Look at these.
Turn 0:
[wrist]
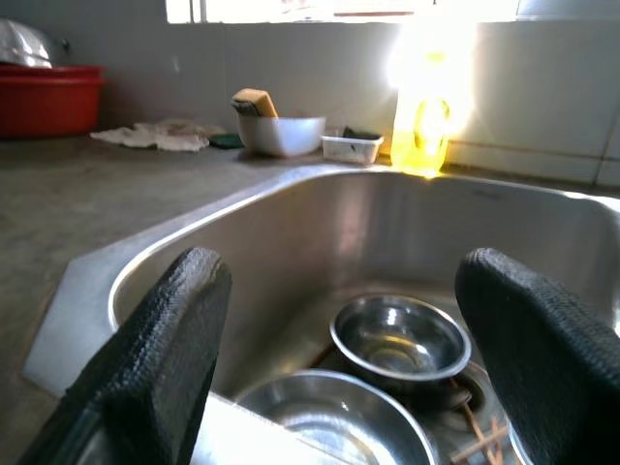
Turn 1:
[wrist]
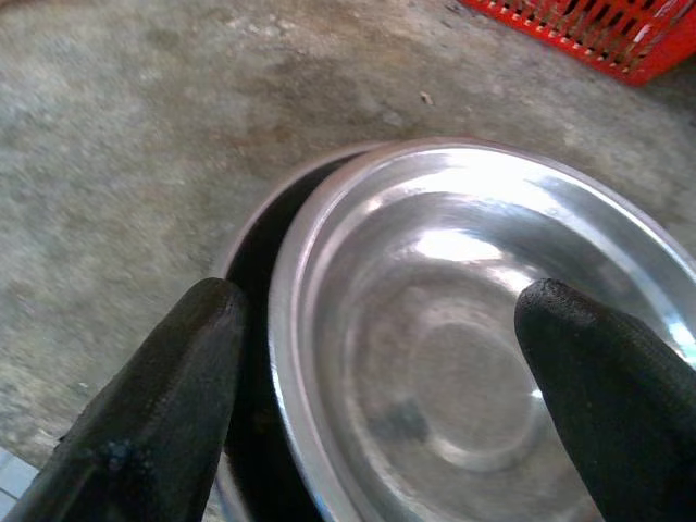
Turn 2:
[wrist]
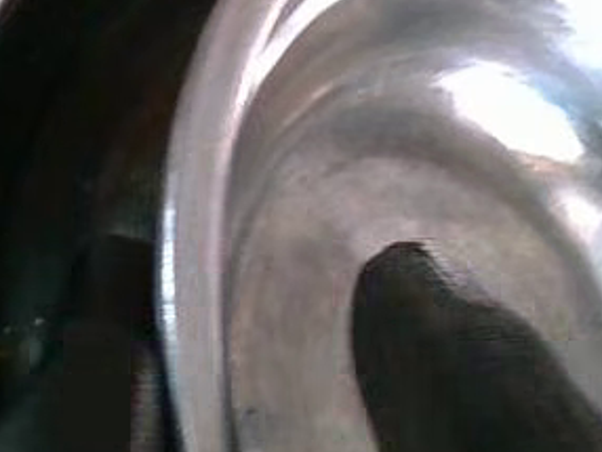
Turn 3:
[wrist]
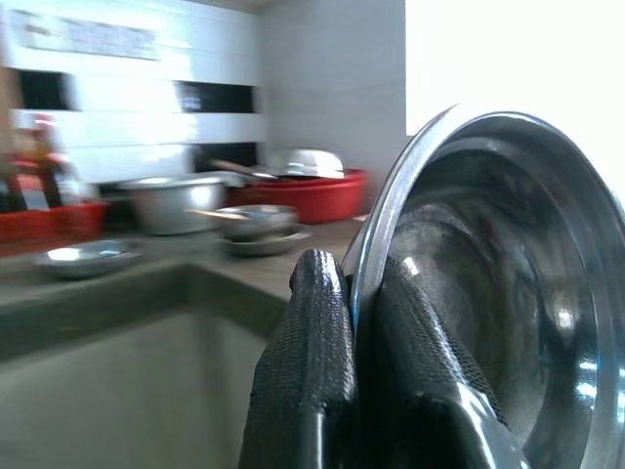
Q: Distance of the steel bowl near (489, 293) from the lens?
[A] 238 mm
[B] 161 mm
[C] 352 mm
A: [B] 161 mm
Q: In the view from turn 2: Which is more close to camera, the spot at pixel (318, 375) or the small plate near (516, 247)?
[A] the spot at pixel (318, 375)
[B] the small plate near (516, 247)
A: [A] the spot at pixel (318, 375)
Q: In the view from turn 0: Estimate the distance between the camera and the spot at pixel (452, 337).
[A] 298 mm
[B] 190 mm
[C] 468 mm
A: [C] 468 mm
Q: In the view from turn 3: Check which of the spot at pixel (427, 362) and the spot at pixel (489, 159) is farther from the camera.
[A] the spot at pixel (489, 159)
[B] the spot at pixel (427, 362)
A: [A] the spot at pixel (489, 159)
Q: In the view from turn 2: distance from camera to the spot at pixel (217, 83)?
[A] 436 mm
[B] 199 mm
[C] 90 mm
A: [C] 90 mm
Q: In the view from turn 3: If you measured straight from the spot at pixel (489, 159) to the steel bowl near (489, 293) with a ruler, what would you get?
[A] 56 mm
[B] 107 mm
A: [A] 56 mm
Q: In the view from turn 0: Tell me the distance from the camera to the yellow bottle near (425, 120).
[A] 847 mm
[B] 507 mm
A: [B] 507 mm
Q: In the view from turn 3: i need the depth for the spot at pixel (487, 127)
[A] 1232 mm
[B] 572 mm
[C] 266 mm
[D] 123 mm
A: [D] 123 mm
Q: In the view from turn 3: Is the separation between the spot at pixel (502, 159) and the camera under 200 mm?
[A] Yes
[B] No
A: [A] Yes
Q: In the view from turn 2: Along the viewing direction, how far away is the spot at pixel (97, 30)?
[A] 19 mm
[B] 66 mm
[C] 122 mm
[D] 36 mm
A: [C] 122 mm
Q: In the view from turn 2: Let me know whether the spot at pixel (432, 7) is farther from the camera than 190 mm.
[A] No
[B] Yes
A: [A] No
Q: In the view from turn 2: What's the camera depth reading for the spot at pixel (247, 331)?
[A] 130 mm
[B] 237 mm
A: [A] 130 mm
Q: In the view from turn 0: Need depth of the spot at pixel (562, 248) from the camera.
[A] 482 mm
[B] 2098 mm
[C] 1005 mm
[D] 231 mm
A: [A] 482 mm
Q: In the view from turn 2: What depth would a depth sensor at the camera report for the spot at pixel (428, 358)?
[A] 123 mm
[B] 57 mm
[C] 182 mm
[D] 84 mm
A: [D] 84 mm
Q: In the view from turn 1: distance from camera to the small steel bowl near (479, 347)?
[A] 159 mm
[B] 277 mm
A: [A] 159 mm
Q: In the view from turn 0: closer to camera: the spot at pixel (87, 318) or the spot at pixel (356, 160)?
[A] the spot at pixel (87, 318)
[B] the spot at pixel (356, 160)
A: [A] the spot at pixel (87, 318)
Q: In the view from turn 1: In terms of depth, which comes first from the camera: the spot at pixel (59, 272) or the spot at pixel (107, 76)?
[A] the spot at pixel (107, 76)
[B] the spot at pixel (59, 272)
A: [B] the spot at pixel (59, 272)
